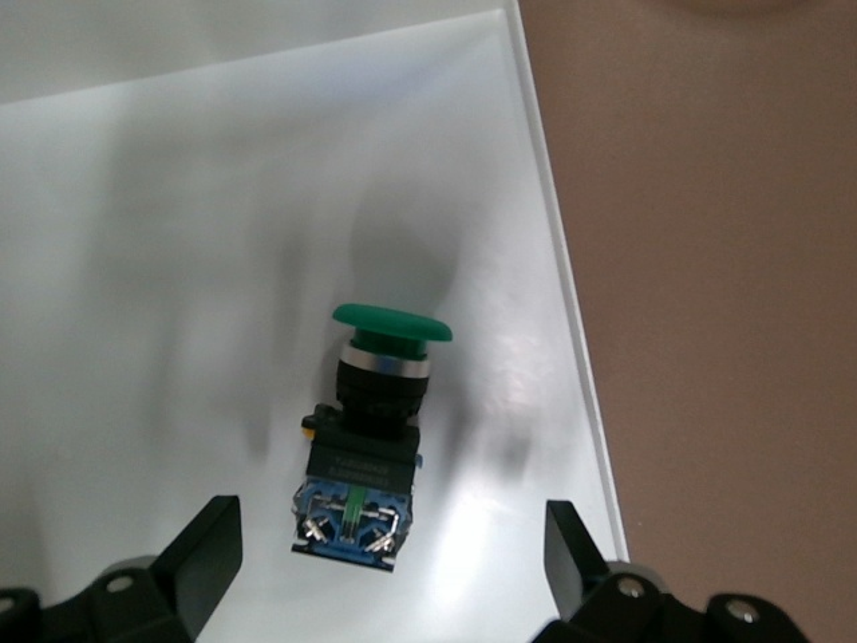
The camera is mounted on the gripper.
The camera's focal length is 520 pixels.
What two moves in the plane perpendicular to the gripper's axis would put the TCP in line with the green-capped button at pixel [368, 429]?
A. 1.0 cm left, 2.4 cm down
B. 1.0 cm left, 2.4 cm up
B.
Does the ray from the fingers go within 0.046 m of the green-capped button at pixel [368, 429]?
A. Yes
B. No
A.
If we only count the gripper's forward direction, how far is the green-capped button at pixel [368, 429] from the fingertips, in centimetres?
0.8 cm.
